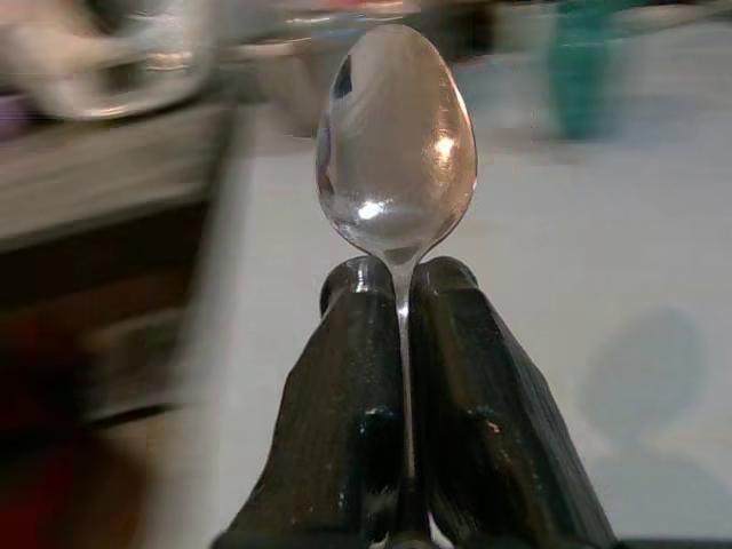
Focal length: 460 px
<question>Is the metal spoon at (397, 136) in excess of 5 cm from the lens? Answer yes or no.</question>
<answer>Yes</answer>
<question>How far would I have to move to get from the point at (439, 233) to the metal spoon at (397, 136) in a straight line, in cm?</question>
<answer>2.8 cm</answer>
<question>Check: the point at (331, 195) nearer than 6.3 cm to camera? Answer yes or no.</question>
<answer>No</answer>
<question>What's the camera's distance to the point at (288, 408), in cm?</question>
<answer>6.3 cm</answer>
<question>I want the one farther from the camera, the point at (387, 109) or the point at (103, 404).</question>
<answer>The point at (103, 404)</answer>
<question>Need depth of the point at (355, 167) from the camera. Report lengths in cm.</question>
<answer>11.8 cm</answer>
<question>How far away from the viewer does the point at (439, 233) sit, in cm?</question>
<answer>11.2 cm</answer>
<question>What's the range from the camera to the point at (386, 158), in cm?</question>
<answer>11.6 cm</answer>
